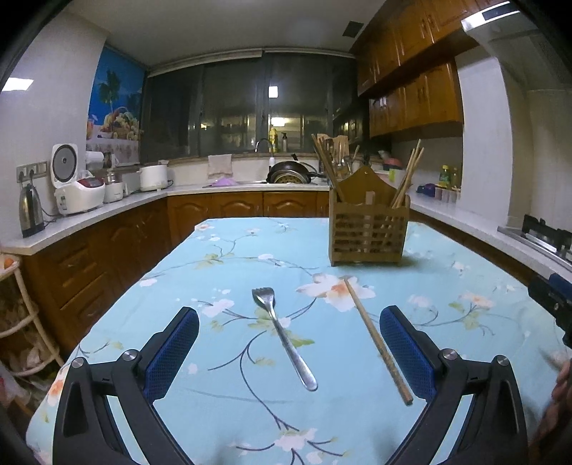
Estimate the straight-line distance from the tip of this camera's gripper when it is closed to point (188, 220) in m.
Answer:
1.474

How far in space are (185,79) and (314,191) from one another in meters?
1.832

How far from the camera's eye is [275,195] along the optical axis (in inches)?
54.38

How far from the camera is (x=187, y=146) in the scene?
1.908 m

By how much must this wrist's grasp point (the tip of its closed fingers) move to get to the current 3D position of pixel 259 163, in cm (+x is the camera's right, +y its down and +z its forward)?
(-26.6, -73.5, 176.2)

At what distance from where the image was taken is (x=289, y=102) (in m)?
1.806

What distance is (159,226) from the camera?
4.218 feet

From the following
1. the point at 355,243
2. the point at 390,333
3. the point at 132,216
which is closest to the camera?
the point at 390,333

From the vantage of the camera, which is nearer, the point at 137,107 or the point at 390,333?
the point at 390,333

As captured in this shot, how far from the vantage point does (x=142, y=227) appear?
1081 mm

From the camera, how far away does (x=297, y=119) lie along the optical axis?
6.072 feet

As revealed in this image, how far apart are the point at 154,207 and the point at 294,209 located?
888 mm

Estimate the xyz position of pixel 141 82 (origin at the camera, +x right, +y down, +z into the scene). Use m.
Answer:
(-1.378, -1.491, 1.361)

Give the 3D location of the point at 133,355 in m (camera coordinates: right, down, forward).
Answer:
(-0.058, 0.041, 0.062)

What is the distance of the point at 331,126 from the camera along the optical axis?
1.864 meters

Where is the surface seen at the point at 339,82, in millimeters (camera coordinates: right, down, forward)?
(466, -1534, 1727)

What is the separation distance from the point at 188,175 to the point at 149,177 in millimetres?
474

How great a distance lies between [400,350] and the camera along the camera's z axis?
0.269ft

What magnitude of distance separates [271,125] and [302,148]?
14.35 inches

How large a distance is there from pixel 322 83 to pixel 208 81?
1114 millimetres

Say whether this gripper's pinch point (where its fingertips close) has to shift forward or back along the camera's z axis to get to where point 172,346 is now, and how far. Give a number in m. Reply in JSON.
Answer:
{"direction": "back", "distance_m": 0.054}

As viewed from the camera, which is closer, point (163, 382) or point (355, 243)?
point (163, 382)

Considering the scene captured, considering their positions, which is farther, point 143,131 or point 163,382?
point 143,131

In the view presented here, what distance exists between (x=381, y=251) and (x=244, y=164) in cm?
176.6

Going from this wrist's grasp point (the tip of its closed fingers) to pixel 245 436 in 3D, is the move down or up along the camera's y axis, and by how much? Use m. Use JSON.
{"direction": "down", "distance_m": 0.104}

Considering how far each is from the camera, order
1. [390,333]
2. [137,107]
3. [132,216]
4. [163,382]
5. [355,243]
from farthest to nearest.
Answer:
1. [137,107]
2. [132,216]
3. [355,243]
4. [390,333]
5. [163,382]

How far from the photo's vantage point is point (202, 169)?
188.0cm
